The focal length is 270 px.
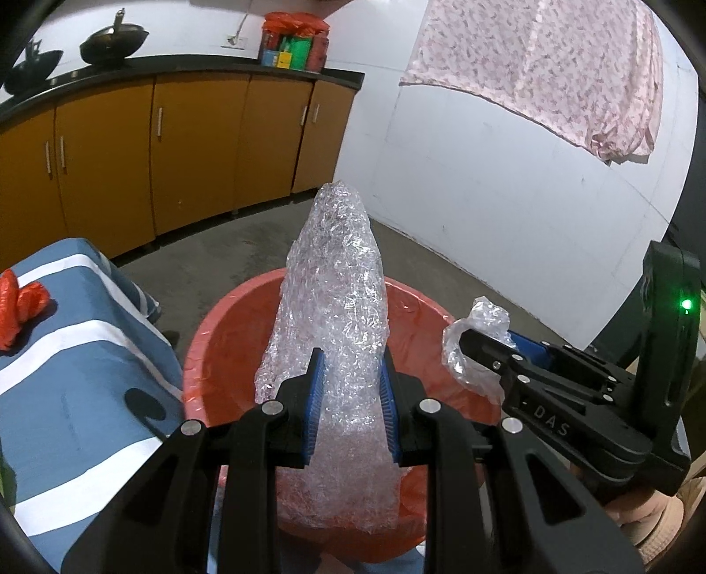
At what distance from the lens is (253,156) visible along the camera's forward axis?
111.1cm

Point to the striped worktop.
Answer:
[66,353]

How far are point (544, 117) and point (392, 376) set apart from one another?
1.529m

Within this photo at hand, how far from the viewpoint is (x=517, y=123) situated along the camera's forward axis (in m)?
0.977

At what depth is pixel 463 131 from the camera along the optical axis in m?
1.151

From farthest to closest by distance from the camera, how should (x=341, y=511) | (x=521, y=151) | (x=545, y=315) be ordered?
(x=545, y=315)
(x=521, y=151)
(x=341, y=511)

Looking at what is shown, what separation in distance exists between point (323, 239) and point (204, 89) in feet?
3.477

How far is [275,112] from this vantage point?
3.409ft

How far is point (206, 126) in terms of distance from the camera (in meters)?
0.821

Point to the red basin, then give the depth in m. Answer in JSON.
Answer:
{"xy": [199, 353], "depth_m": 0.182}

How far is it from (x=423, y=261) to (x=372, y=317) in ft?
4.453

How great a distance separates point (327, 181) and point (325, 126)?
398 mm

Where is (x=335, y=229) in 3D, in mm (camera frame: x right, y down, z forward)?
(-9, -30, 137)

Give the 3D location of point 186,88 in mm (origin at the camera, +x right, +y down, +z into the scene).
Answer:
(-598, -718, 641)

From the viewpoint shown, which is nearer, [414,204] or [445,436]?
[445,436]

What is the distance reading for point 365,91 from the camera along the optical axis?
1.320 metres

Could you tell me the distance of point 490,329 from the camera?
6.56 inches

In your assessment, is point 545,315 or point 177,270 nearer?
point 177,270

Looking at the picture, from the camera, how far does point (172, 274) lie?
89.2 cm
